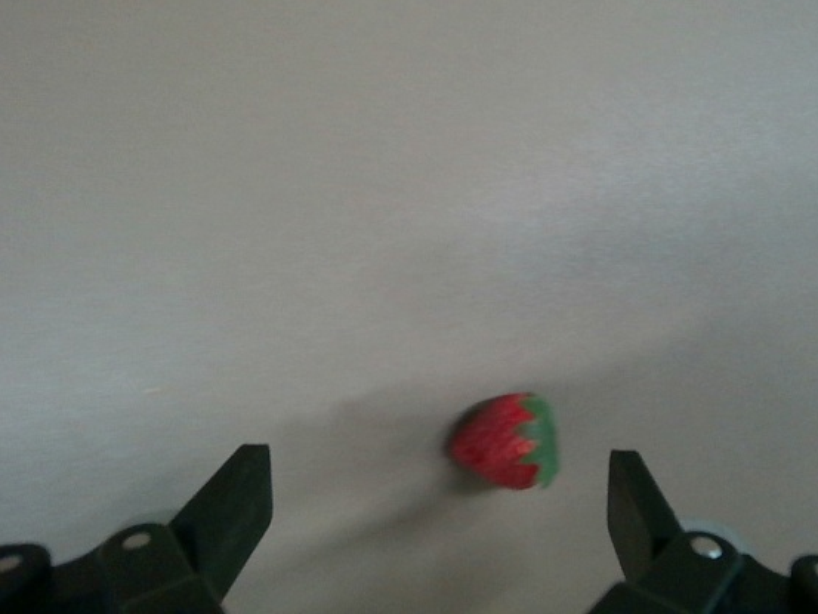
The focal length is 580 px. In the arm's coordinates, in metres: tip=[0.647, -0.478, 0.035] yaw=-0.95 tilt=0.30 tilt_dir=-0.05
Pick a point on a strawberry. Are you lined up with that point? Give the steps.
Strawberry: at (506, 443)
Where the gripper would land: (427, 458)
Error right in the image ≈ 0.024 m
Error up in the image ≈ 0.008 m
Image right, in the arm's axes = (cos(yaw), sin(yaw)) = (cos(-0.95), sin(-0.95)) = (0.582, -0.813)
Image up, in the arm's axes = (-sin(yaw), cos(yaw)) = (0.813, 0.582)
Move = error right × image right + error up × image up = 0.024 × (0.582, -0.813) + 0.008 × (0.813, 0.582) = (0.020, -0.015) m
New position = tip + move = (0.647, -0.478) + (0.020, -0.015) = (0.667, -0.493) m
Distance to move = √(0.020² + (-0.015)²) = 0.025 m
Lined up (within 0.02 m)? 0.025 ≥ 0.02, so no
